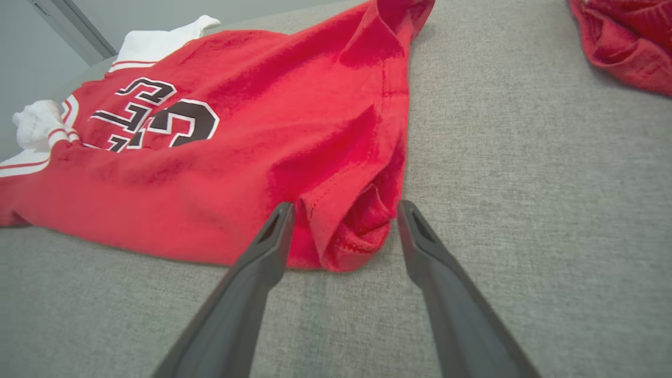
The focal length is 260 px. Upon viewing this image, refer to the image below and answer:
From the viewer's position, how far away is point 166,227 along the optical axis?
15.3 cm

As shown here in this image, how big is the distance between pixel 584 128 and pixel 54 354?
1.074 feet

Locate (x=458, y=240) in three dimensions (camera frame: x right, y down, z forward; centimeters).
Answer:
(5.4, 2.4, 11.5)

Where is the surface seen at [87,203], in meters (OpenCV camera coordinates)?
(-0.183, 0.012, 0.184)

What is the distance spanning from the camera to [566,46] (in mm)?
167

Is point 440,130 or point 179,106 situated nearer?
point 440,130

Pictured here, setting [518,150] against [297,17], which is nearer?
[518,150]

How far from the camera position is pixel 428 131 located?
0.151 m

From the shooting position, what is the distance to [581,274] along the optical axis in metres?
0.098

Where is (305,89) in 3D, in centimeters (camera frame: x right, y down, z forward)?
(-2.2, -7.2, 19.2)

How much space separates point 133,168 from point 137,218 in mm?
37

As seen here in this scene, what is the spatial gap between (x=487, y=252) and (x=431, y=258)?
4.9cm

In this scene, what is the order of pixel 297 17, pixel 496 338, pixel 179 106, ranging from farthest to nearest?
pixel 297 17
pixel 179 106
pixel 496 338

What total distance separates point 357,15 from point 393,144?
124 mm

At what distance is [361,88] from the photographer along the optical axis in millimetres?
176

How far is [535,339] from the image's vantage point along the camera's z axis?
0.092 m

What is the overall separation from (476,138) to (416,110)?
40 millimetres

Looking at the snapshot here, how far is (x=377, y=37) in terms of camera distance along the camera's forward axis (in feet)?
0.571

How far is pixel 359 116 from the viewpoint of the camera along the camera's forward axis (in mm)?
134

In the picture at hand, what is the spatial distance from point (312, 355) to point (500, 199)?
109 mm

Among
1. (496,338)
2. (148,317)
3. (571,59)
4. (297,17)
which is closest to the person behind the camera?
(496,338)

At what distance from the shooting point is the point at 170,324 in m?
0.131
